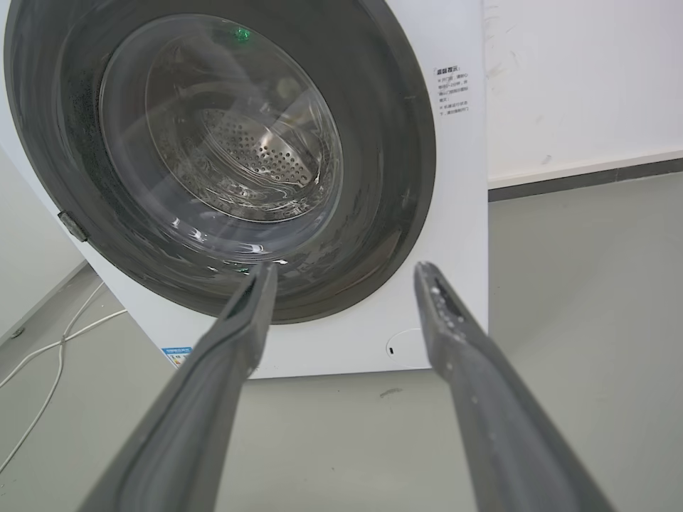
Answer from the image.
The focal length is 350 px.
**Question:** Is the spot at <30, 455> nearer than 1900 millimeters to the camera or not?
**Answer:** Yes

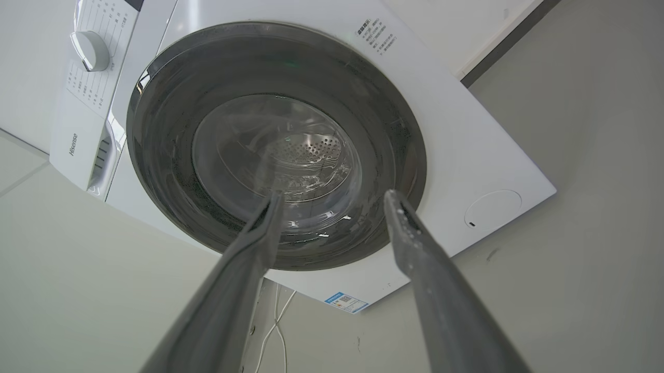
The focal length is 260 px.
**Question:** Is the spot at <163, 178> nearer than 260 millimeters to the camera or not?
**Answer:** No

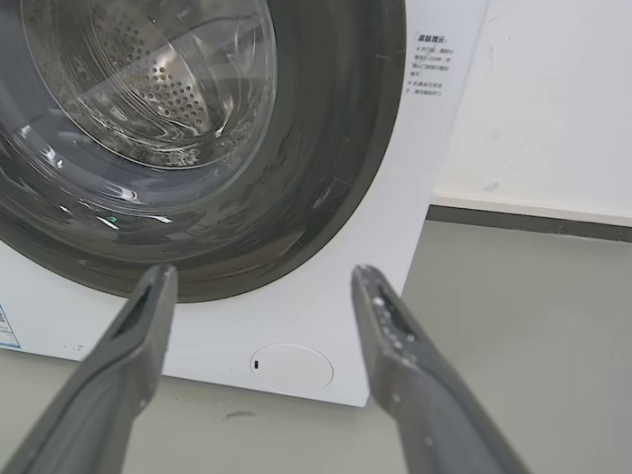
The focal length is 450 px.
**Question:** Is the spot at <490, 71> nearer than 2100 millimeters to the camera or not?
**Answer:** Yes

